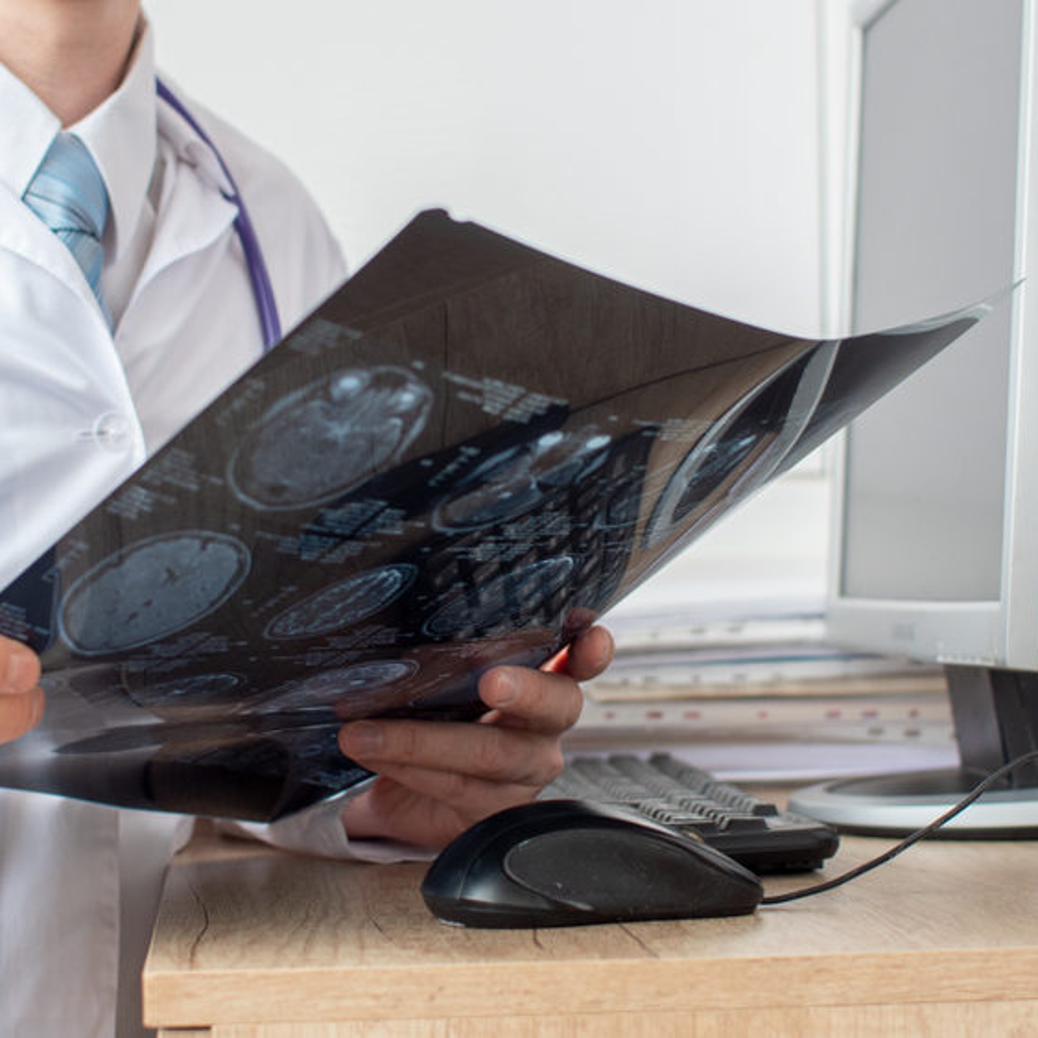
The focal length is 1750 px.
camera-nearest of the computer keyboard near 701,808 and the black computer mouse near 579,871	The black computer mouse
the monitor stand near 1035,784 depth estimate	33.9 in
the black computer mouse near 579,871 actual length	4.7 in
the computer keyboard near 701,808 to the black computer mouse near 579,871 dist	6.7 in
